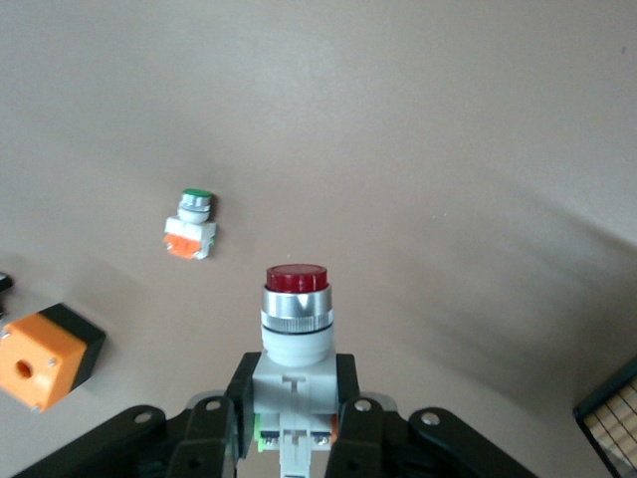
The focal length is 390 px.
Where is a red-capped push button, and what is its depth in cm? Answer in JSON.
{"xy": [289, 278], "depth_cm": 14.0}
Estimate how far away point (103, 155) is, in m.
0.391
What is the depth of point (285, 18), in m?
0.326
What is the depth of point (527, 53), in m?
0.296
